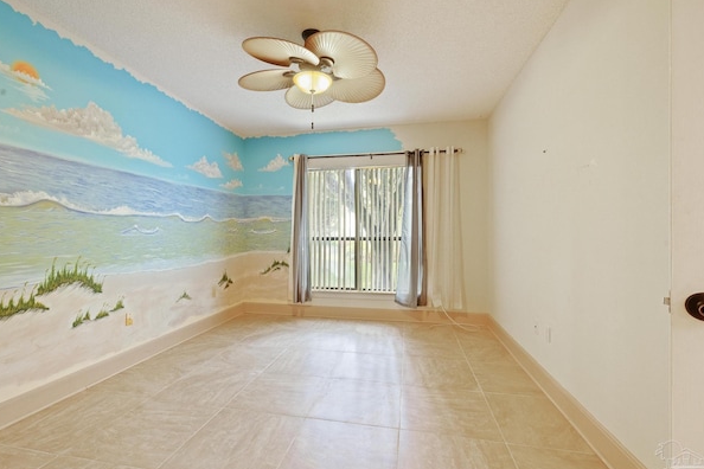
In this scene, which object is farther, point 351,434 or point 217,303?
point 217,303

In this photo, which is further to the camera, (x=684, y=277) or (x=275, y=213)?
(x=275, y=213)

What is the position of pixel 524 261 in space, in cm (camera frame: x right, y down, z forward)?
(139, 21, 233)

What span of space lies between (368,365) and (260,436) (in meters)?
1.08

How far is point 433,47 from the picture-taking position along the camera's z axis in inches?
80.5

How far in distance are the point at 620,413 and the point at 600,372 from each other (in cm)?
17

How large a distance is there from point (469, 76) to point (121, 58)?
289 centimetres

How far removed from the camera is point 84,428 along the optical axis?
1.55 metres

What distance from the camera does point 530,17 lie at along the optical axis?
1761 mm

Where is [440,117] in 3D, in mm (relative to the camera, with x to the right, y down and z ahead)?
(1055, -1411, 3383)

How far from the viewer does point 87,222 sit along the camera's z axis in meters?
1.96

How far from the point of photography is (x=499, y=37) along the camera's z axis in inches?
76.5

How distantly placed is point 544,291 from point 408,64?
1987mm

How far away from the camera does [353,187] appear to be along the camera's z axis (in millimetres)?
3721

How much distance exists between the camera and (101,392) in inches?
74.7

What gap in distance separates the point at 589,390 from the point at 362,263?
2515 millimetres

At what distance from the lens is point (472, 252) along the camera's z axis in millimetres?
3493

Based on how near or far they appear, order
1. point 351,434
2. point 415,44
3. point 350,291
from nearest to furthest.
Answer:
1. point 351,434
2. point 415,44
3. point 350,291

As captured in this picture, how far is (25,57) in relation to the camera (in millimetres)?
1617

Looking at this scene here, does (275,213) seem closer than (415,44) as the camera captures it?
No

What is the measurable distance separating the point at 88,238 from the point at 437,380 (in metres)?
2.77

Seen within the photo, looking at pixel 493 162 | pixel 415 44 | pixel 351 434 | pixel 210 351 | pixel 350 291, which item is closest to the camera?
pixel 351 434

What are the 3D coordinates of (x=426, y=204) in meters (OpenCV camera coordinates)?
(0.92, -0.39, 3.54)
